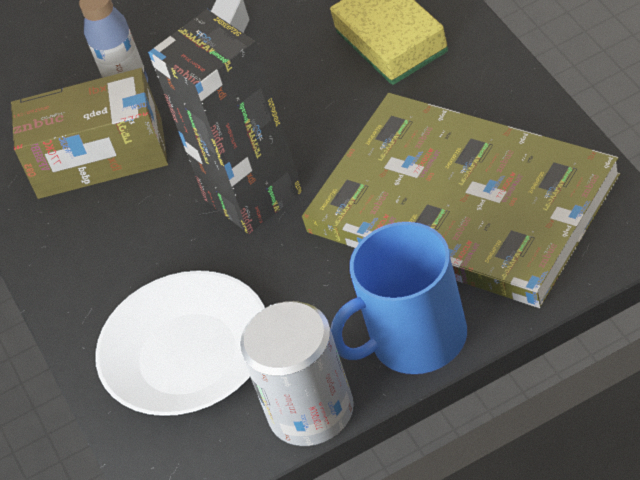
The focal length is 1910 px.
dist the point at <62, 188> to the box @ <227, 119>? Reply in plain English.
The vector from the point at <62, 188> to the box @ <227, 119> has a length of 0.25 metres.
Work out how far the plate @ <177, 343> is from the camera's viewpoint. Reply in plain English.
From the viewpoint of this photo, the plate @ <177, 343> is 1.69 metres away.
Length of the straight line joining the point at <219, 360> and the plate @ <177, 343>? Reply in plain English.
Going straight from the point at <219, 360> to the plate @ <177, 343> covers 0.05 metres.
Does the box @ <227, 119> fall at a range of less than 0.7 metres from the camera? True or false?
false
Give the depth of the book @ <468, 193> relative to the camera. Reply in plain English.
The range from the camera to the book @ <468, 193> is 1.71 metres.
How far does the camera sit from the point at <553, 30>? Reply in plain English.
Seen from the camera, the point at <553, 30> lies at a depth of 3.17 metres.
